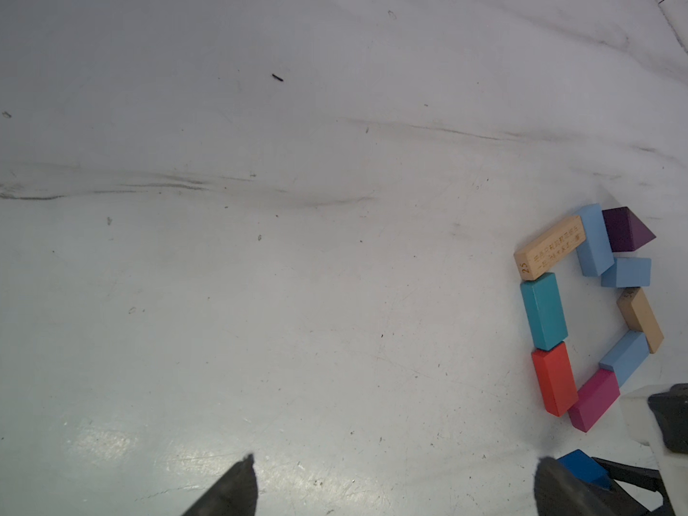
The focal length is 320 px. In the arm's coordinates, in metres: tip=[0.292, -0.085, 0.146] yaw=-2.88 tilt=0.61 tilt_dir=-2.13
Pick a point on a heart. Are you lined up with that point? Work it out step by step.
Heart: at (545, 309)
Spot straight below the gripper: (290, 357)
Error right in the picture ~ 0.215 m
Error up in the picture ~ 0.019 m
Picture right, in the arm's axes = (cos(yaw), sin(yaw)) = (cos(-2.88), sin(-2.88)) = (-0.966, -0.259)
Picture up, in the arm's axes = (-sin(yaw), cos(yaw)) = (0.259, -0.966)
Move = error right * picture right + error up * picture up = 0.215 * (-0.966, -0.259) + 0.019 * (0.259, -0.966) = (-0.203, -0.074) m
Goal = tip + move = (0.292, -0.085) + (-0.203, -0.074) = (0.089, -0.159) m
Length of the move = sqrt((-0.203)**2 + (-0.074)**2) = 0.216 m
Lined up (within 0.02 m)? 0.216 >= 0.02, so no
